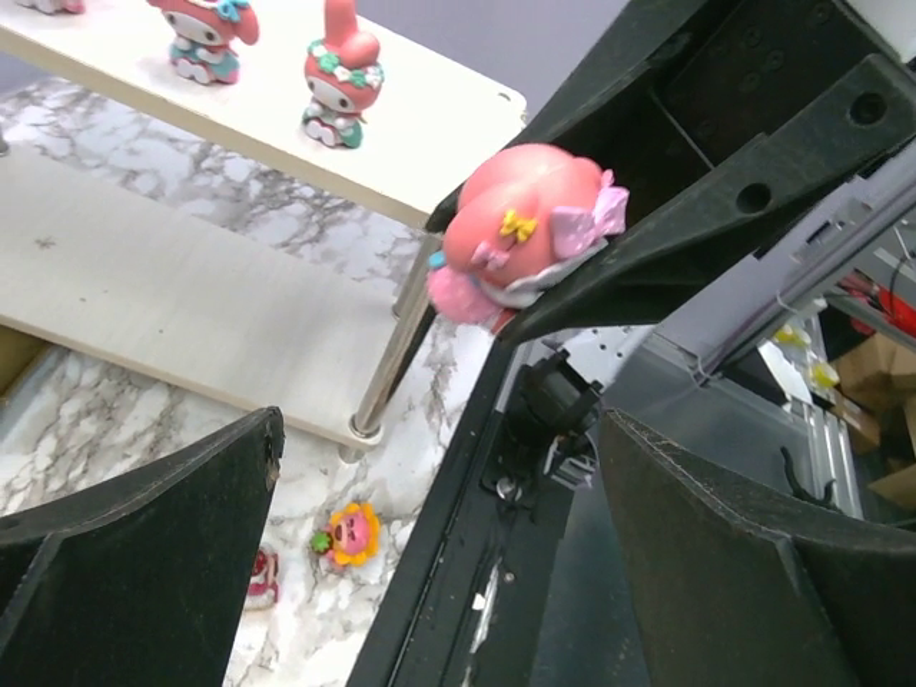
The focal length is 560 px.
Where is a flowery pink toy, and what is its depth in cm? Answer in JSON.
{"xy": [538, 208], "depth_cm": 13.8}
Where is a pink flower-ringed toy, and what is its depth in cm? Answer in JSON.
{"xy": [345, 78], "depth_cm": 29.6}
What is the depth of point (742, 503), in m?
0.083
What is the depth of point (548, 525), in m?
0.638
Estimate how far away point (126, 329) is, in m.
0.521
